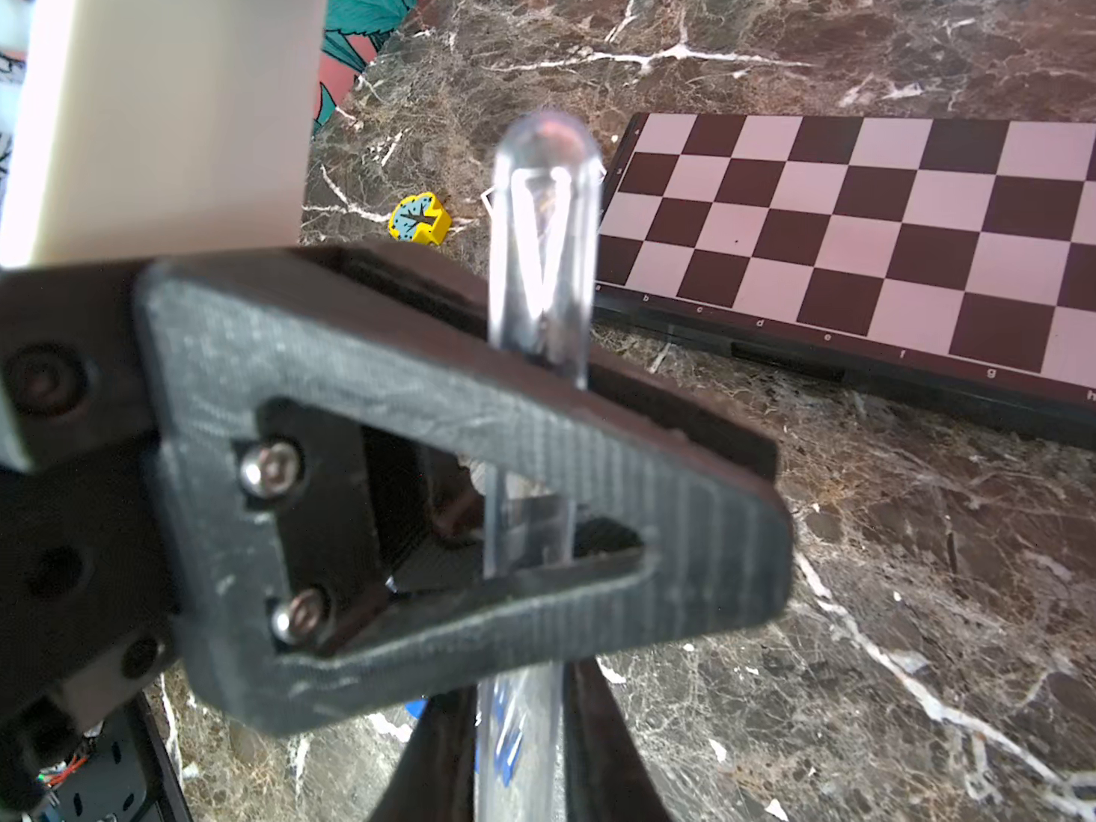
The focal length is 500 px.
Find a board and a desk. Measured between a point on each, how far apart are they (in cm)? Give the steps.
Board: at (904, 250), depth ≈ 25.4 cm
Desk: at (888, 584), depth ≈ 23.2 cm
Offset across the image ≈ 15.1 cm
Depth offset = 25.4 - 23.2 = 2.2 cm
Total distance = √(offset across the image² + depth offset²) = √(15.1² + 2.2²) = 15.3 cm
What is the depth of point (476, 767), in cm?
8.9
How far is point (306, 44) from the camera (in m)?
0.091
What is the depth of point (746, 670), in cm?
24.1
